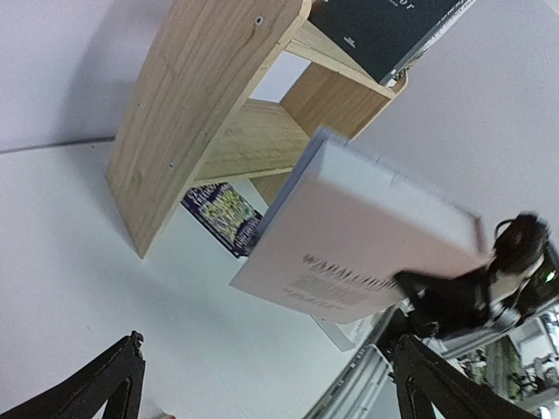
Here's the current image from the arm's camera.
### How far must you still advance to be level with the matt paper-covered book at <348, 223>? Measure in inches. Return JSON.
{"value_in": 5.1}

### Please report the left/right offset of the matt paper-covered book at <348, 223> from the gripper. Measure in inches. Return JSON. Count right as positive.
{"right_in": 2.3}

